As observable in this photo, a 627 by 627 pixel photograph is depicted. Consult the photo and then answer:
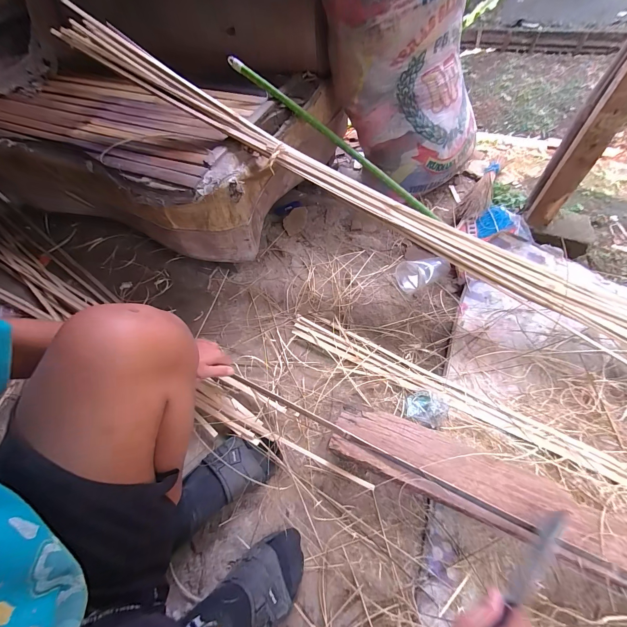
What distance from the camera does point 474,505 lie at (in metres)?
0.478

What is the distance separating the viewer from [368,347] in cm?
74.5

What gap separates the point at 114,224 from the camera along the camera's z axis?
3.363ft

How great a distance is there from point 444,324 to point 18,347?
87.0cm

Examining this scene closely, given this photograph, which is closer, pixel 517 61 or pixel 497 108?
pixel 497 108

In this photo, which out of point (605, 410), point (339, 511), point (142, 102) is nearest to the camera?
point (339, 511)

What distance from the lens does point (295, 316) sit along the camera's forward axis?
0.800 m

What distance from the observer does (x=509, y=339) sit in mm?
783

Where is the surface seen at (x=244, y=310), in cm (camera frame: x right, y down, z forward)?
(-20.3, -0.9, 85.2)

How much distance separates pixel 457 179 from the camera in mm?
1095

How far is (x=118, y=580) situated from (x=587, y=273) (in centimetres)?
125.5

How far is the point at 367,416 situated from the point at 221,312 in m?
0.501

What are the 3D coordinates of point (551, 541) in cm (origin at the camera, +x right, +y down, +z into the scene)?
(37.1, 35.6, 45.1)

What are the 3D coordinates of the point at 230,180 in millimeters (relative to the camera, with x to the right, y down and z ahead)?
(-177, -284, 616)

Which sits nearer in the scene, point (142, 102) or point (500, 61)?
point (142, 102)

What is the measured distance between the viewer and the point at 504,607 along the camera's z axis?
0.381 metres

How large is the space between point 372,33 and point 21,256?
1225 mm

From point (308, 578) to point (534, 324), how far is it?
82.0cm

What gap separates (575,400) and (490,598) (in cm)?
51.6

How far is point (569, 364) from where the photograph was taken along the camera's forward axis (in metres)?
0.727

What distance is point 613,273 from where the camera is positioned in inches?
35.65

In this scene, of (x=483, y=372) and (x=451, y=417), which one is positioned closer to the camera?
(x=451, y=417)

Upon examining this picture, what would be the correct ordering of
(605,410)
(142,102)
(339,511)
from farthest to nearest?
1. (142,102)
2. (605,410)
3. (339,511)
